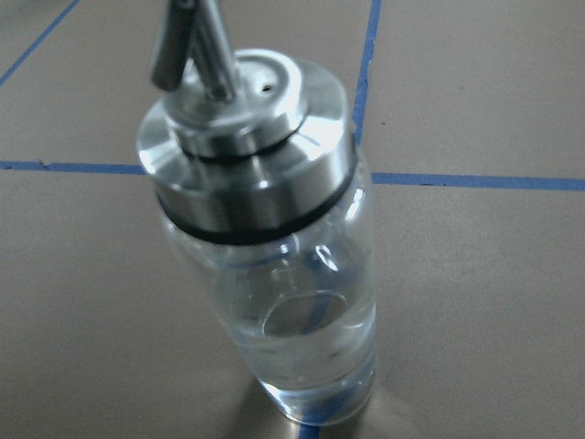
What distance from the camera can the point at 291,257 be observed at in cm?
10.6

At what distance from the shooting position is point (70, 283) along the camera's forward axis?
0.28m

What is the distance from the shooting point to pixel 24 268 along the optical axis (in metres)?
0.30

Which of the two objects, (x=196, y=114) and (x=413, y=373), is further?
(x=413, y=373)

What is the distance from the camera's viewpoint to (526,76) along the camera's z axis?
0.34 m

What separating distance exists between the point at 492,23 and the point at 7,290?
0.46 metres

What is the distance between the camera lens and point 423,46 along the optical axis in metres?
0.39

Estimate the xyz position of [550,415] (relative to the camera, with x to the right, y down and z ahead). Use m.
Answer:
(0.119, 0.092, 0.195)

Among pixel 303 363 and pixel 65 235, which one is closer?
pixel 303 363

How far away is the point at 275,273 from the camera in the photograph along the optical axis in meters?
0.11

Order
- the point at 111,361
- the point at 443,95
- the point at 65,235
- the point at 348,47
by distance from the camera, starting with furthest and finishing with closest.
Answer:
the point at 348,47
the point at 443,95
the point at 65,235
the point at 111,361

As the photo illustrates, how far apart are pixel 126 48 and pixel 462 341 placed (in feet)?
1.45

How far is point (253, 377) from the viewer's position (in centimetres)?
22.7

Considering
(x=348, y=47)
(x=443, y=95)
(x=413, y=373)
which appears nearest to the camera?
(x=413, y=373)

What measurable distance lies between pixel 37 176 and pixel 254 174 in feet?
1.11

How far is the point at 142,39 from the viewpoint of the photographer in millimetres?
471

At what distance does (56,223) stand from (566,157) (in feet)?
1.21

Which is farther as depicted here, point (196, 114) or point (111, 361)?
point (111, 361)

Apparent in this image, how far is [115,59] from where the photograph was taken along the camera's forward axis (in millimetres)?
453

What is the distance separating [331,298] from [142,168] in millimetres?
261

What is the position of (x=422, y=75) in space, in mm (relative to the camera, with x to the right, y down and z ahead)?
(110, -122, 361)

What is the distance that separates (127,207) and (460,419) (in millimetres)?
258

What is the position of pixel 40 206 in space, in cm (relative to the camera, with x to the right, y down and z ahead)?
(-19.9, -0.9, 33.3)
